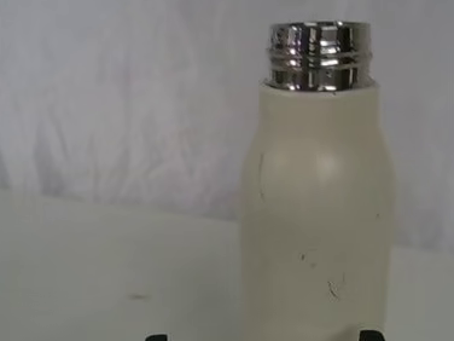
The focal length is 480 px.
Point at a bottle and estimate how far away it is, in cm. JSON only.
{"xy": [318, 191], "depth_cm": 17.7}
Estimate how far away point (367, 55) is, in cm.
18.0
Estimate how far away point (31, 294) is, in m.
0.430
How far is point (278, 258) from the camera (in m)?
0.188
